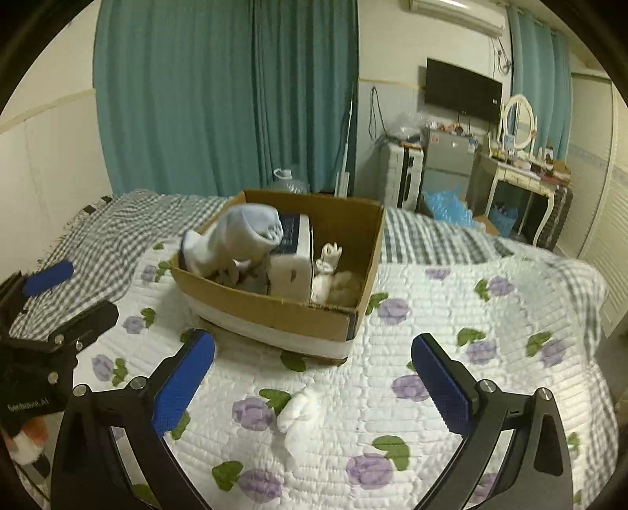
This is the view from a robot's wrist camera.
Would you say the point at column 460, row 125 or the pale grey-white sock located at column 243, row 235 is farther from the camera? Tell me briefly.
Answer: the point at column 460, row 125
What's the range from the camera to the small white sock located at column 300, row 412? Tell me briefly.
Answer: Maybe 20.0 cm.
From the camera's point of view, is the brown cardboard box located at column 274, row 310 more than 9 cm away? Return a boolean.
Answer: true
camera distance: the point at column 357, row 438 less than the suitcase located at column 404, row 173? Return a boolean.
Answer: true
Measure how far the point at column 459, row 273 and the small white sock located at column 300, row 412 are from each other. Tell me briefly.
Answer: 32.7 cm
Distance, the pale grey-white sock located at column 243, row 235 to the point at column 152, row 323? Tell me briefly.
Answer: Somewhere around 23.3 cm.
